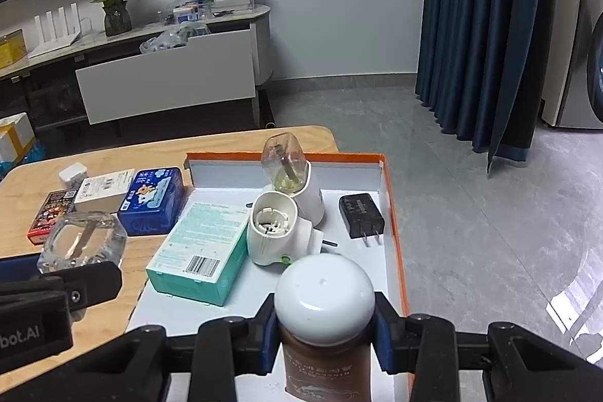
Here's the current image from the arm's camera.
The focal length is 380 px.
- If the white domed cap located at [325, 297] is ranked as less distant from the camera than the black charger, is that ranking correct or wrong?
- correct
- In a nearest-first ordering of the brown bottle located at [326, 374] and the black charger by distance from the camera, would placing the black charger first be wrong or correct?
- wrong
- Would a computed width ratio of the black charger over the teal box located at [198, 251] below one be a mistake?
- no
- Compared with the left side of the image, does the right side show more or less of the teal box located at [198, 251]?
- less
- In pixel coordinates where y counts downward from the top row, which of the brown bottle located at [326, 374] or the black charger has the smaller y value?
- the black charger
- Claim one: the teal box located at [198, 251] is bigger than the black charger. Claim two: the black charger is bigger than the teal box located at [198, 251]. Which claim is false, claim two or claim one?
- claim two
